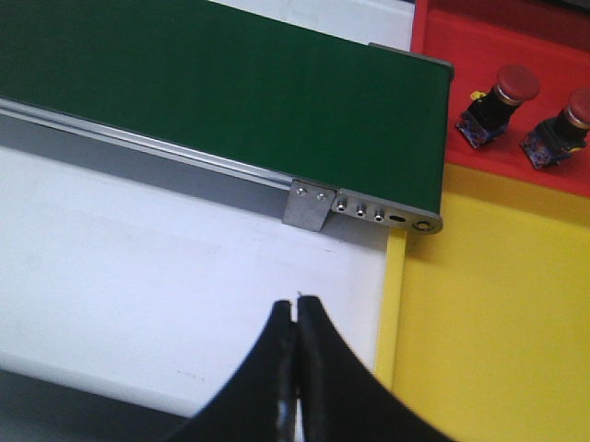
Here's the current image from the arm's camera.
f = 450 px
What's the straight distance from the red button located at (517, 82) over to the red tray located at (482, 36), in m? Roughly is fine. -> 0.17 meters
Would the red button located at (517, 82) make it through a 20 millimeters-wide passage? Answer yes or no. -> no
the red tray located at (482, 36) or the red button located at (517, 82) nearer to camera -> the red button
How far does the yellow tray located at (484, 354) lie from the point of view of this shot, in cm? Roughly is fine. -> 35 centimeters
